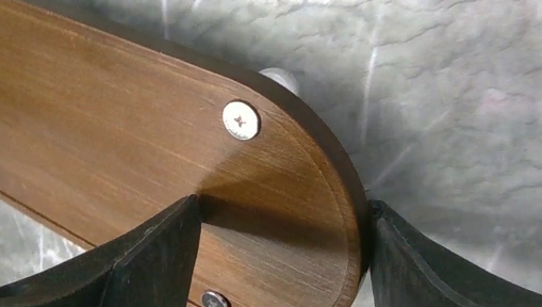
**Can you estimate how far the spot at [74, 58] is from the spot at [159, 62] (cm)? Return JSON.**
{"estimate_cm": 3.7}

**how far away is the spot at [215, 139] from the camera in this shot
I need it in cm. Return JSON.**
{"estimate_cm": 13.5}

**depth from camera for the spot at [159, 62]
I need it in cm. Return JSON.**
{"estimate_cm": 13.3}

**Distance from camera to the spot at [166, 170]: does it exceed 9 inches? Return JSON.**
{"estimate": false}

